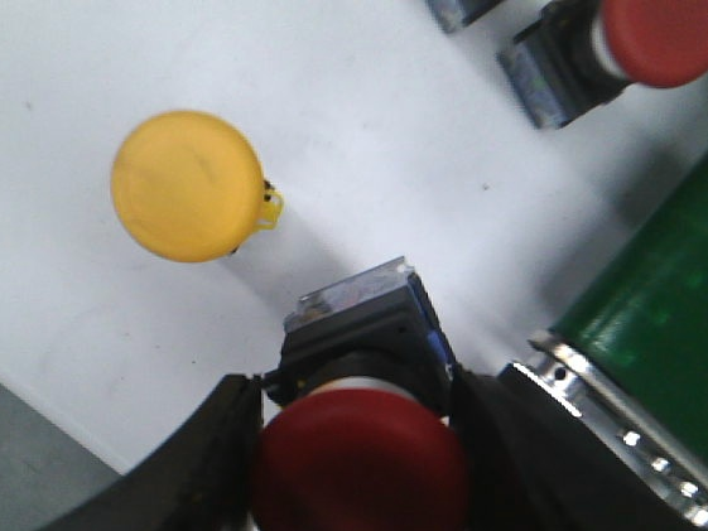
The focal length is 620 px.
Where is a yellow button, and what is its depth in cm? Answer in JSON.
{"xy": [192, 196], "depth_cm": 16.1}
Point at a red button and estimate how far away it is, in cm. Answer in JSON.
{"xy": [665, 43], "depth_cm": 17.2}
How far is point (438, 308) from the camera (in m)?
0.25
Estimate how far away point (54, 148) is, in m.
0.23
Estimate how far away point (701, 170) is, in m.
0.19
